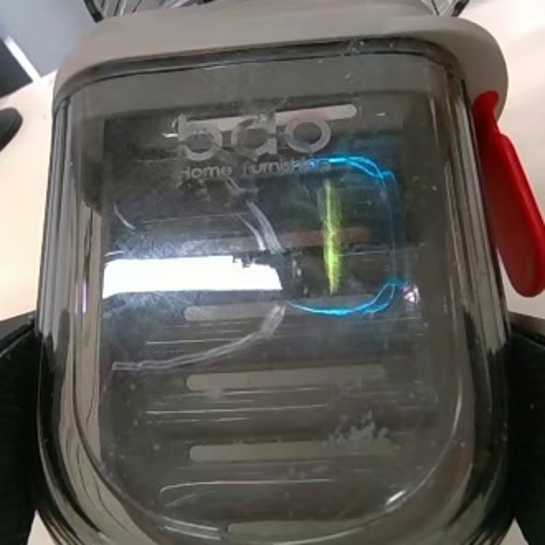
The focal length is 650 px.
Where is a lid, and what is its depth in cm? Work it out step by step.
Pixel: (273, 322)
Edges: (45, 343), (505, 335)
Size in pixels = sqrt((505 - 45)^2 + (343 - 335)^2) = 460 px
Physical size ≈ 6.1 cm
Distance from the camera = focal length * physical size / size in pixels = 650 * 6.1 / 460 = 8.6 cm
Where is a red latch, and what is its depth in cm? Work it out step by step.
Pixel: (532, 251)
Edges: (474, 104), (541, 292)
Size in pixels = sqrt((541 - 474)^2 + (292 - 104)^2) = 200 px
Physical size ≈ 3.1 cm
Distance from the camera = focal length * physical size / size in pixels = 650 * 3.1 / 200 = 10.1 cm
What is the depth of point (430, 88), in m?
0.092
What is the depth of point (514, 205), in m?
0.101
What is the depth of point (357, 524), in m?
0.076
